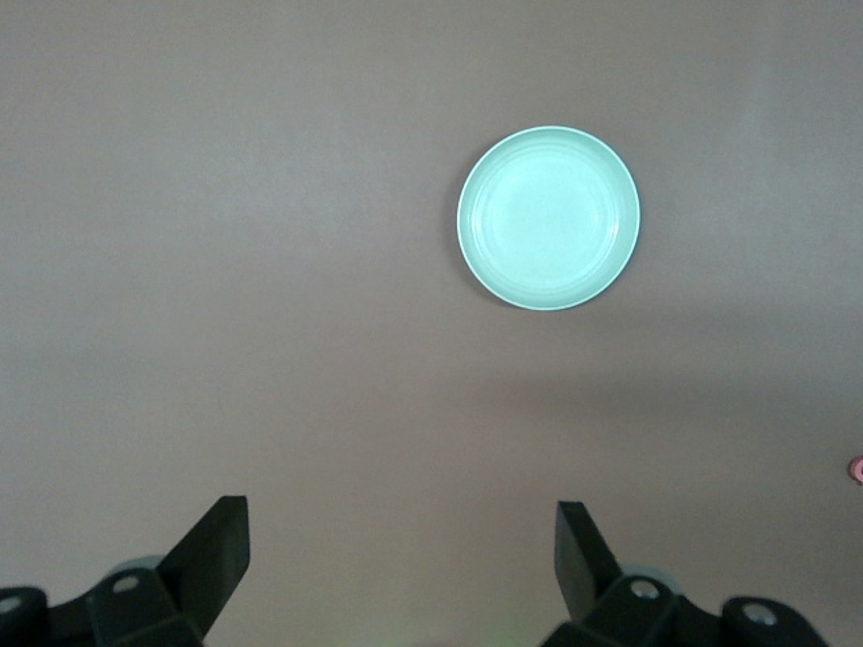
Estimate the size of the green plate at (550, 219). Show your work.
Physical size ≈ 20.2 cm
Opposite edges: (482, 285), (614, 152)
Apparent size = √((614 - 482)² + (285 - 152)²) = 187 px
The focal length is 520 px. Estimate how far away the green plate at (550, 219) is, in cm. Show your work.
Depth = focal length × physical size / apparent size = 520 × 20.2 / 187 = 56.2 cm
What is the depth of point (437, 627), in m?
0.69
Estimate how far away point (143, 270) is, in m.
0.63
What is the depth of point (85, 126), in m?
0.61
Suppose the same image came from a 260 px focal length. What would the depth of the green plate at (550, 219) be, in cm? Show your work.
Depth = focal length × physical size / apparent size = 260 × 20.2 / 187 = 28.1 cm
